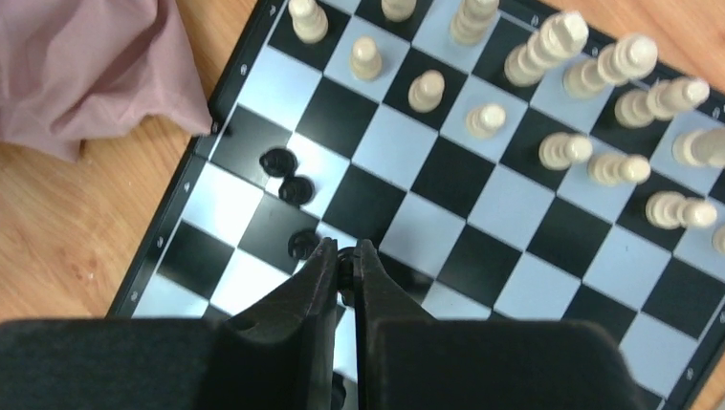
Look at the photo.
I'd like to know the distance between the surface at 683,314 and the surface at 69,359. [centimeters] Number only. 24.7
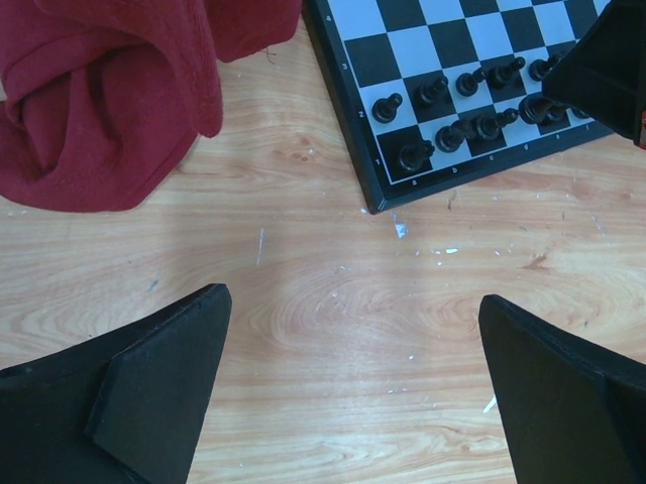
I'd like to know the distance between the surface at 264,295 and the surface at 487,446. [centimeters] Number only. 18.9
